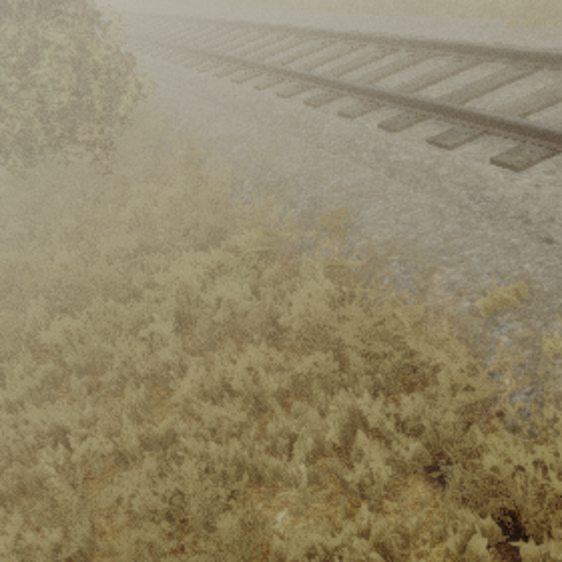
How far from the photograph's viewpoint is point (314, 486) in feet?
15.5

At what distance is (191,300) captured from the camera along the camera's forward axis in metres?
6.98

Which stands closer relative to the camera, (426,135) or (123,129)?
(426,135)

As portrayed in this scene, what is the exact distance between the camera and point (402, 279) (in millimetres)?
6096

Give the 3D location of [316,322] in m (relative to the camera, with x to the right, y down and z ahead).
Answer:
(0.27, 0.37, 5.79)

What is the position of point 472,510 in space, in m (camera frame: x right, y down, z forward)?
(1.19, 1.49, 4.39)

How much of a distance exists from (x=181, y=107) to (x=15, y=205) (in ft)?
13.1

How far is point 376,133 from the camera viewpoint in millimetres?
8560

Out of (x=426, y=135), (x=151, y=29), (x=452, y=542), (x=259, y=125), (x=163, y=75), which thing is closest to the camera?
(x=452, y=542)

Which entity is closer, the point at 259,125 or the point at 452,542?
the point at 452,542

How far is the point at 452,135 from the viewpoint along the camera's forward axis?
7.78 m

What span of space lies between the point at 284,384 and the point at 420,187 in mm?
2912

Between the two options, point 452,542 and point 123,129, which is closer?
point 452,542

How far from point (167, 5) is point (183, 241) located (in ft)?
78.6

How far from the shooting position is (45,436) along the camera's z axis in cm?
547

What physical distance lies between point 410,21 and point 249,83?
343 cm

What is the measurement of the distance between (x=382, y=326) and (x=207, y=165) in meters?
5.54

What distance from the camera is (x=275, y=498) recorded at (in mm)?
4785

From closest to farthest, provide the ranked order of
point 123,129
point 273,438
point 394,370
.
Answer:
point 273,438
point 394,370
point 123,129

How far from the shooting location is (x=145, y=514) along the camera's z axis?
176 inches

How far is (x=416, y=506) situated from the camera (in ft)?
14.9

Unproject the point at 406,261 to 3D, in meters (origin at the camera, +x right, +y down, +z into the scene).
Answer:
(1.08, -0.15, 6.25)

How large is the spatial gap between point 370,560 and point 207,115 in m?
9.30
